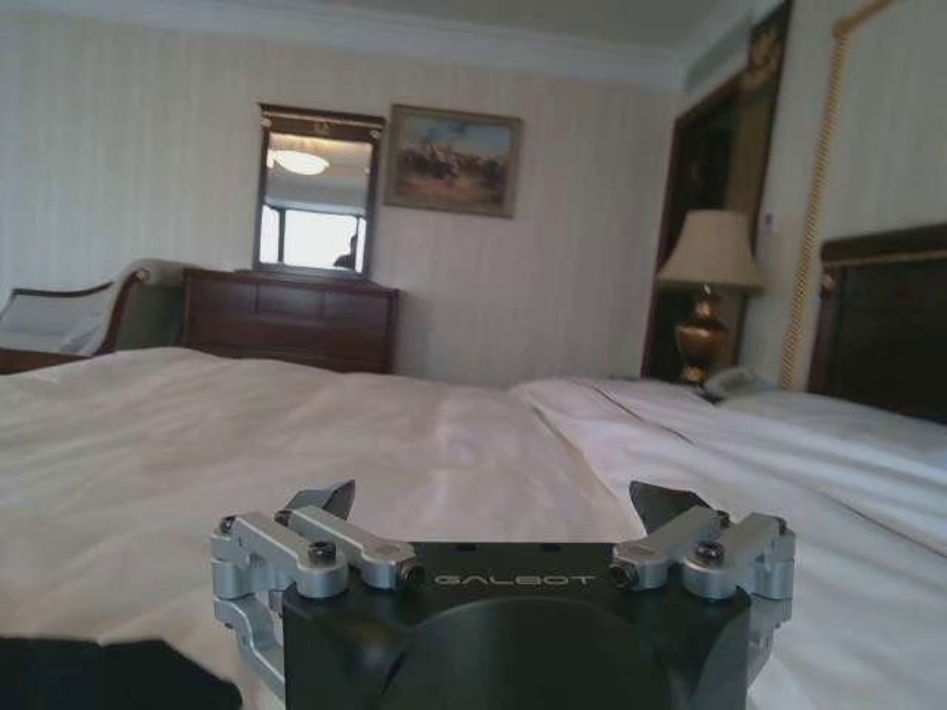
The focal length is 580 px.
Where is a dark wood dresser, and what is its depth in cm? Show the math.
Location: (330, 324)
Edge pixels: (185, 312), (394, 329)
Size in the image = √((394 - 185)² + (329 - 312)²) = 210 px
Physical size ≈ 114.1 cm
Depth = focal length × physical size / size in the image = 580 × 114.1 / 210 = 315.1 cm
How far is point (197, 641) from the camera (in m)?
0.41
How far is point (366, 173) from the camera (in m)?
3.54
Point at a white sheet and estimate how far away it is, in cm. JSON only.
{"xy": [863, 496], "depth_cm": 60.0}
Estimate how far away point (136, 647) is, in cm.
38.6
